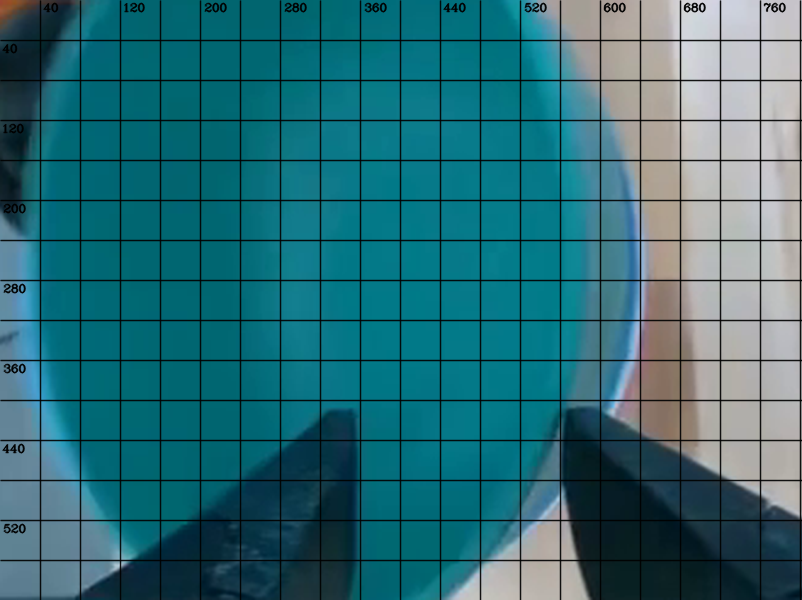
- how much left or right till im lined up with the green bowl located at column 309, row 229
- Left by 31 millimeters.
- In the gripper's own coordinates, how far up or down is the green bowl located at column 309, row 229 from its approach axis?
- Up by 5 millimeters.
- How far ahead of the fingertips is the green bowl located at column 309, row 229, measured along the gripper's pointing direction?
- 102 millimeters.
